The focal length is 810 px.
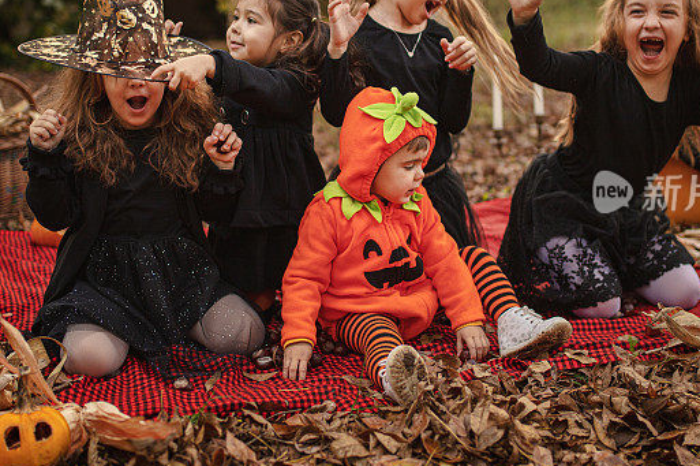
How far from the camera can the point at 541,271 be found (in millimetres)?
4231

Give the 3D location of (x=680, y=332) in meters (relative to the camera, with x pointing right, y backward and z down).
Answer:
(1.44, -3.56, 0.43)

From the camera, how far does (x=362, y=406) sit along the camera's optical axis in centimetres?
316

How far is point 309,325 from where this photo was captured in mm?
3487

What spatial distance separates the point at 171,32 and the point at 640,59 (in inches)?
93.1

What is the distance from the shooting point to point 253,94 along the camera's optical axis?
3.55m

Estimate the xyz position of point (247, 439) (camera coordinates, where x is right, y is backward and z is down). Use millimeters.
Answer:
(-365, -2922, 733)

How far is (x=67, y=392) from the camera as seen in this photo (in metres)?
3.23

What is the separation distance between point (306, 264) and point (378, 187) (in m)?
0.47

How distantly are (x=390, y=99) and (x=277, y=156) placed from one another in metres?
0.70

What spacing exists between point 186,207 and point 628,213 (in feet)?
7.61

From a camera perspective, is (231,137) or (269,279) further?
(269,279)

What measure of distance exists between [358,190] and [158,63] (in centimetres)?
101

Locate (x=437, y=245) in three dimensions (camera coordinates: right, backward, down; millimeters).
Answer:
(406, -3766, 56)

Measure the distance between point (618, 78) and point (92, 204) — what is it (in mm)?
2675

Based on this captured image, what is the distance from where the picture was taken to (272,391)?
3.24 metres

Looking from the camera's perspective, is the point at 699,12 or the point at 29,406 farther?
the point at 699,12

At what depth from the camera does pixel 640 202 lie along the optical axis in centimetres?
439

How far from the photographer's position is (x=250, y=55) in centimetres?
394

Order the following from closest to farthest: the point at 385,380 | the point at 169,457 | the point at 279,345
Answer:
the point at 169,457, the point at 385,380, the point at 279,345

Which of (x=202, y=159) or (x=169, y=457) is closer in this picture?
(x=169, y=457)

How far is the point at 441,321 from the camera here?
413cm

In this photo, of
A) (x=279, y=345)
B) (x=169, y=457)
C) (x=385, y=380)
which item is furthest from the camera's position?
(x=279, y=345)
